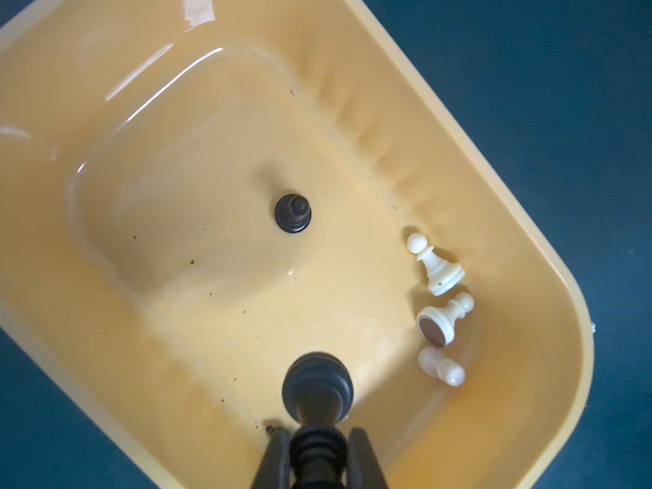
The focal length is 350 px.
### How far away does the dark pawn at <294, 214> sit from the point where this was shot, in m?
0.180 m

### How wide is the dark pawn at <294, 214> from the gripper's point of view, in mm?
19 mm

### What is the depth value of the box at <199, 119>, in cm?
17.8 cm

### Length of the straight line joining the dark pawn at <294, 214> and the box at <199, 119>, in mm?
66 mm

